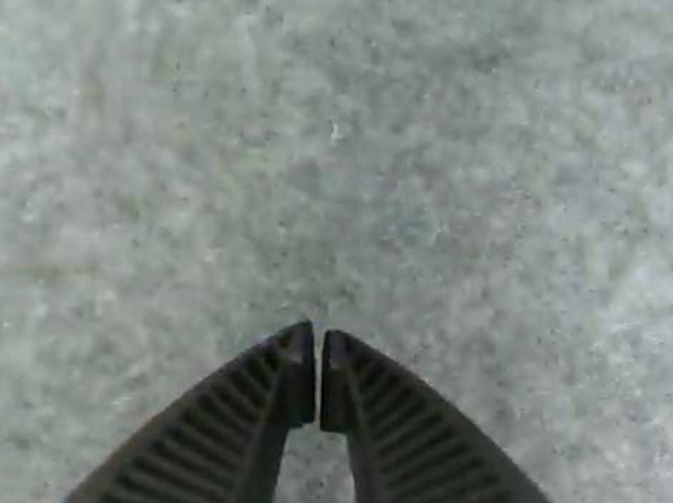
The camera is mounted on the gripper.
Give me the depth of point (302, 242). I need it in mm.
137 mm

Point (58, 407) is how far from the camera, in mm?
134 mm

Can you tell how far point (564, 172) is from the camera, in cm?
13.8 cm

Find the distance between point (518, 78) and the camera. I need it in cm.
14.0 cm

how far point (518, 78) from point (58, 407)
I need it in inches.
4.7 in

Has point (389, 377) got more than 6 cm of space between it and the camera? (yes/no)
Yes

